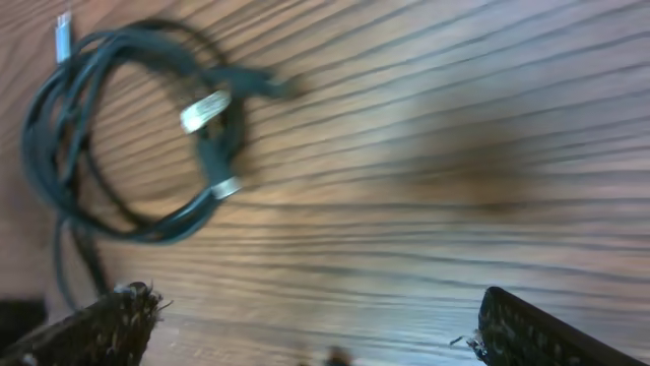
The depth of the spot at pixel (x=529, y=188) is 0.118 m.
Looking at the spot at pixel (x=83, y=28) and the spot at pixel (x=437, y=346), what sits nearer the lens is the spot at pixel (x=437, y=346).
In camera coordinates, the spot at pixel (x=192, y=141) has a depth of 0.176 m.
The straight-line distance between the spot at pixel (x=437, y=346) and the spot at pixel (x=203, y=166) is 0.137 m.
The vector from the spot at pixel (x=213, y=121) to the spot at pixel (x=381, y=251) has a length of 0.102 m.
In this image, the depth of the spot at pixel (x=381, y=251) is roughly 0.144 m.
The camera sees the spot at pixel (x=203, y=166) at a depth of 0.166 m.
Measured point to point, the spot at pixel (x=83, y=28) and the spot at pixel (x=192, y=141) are 0.104 m apart.
